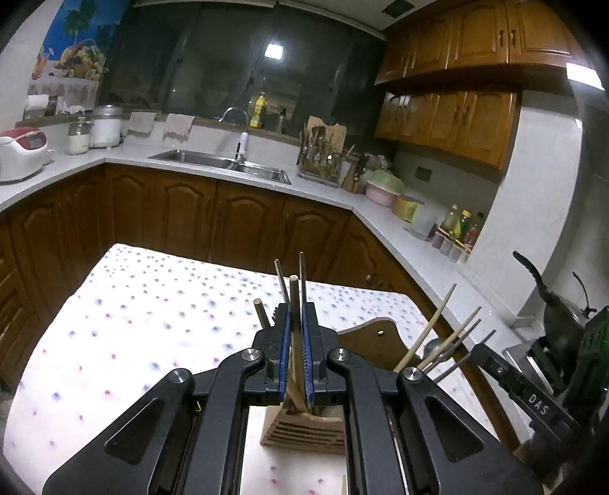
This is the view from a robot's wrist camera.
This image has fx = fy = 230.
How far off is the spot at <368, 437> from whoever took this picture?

Somewhere near 4.4 cm.

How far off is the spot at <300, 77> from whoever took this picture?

Somewhere near 145.9 cm.

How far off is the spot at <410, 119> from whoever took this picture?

Somewhere near 118.4 cm.

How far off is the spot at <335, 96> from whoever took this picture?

Somewhere near 154.9 cm.

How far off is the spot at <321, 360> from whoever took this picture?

Somewhere near 7.8 cm.

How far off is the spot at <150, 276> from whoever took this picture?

Somewhere near 40.1 cm.

